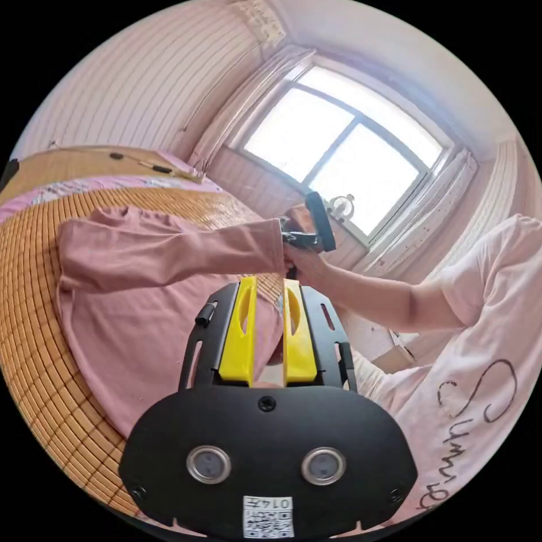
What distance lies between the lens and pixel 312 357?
0.066m

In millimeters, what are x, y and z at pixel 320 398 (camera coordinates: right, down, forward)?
(18, 45, 45)

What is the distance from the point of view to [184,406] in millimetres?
39

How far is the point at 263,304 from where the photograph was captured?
1.707 ft

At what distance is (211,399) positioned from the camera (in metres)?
0.043

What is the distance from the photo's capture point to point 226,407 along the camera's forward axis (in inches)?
1.63

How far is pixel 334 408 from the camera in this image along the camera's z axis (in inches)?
1.61

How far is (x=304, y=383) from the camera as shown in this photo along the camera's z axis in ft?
0.191

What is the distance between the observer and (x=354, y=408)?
0.130 feet

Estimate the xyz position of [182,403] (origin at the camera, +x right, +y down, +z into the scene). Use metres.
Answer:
(-0.032, 0.046, 0.040)

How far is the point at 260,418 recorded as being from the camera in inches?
1.52

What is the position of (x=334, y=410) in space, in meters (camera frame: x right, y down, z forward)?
(0.022, 0.048, 0.040)
